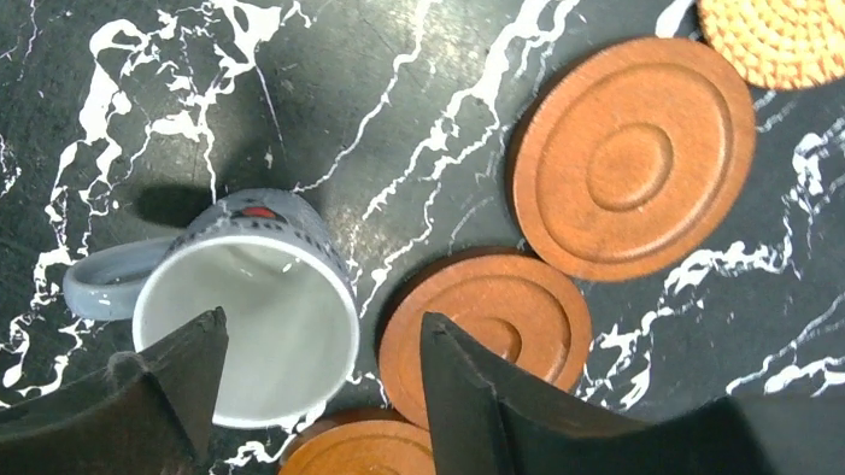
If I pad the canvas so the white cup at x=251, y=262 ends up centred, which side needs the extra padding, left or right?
left
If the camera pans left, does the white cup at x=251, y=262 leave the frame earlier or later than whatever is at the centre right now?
later
